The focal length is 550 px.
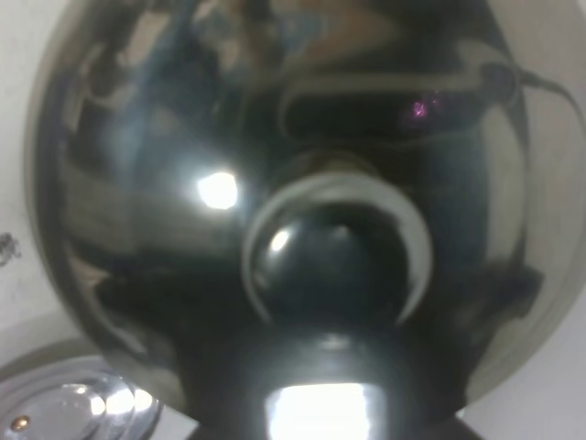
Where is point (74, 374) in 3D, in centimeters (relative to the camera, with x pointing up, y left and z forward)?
(-5.9, 8.6, 22.0)

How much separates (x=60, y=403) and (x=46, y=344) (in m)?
0.035

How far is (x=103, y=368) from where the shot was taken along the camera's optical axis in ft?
0.748

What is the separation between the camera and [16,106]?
15.6 centimetres

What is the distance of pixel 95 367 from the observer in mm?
225

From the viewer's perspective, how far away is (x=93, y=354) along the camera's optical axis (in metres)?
0.221

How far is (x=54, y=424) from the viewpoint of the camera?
0.228 m

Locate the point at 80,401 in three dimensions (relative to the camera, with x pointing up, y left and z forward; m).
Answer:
(-0.074, 0.087, 0.230)

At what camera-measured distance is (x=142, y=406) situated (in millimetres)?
255

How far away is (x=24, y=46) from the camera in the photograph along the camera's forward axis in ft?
0.492

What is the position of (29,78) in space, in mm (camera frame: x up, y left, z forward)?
(40, 73, 155)

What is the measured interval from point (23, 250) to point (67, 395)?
0.249ft

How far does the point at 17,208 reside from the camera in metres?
0.170

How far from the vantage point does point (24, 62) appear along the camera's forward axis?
152 millimetres
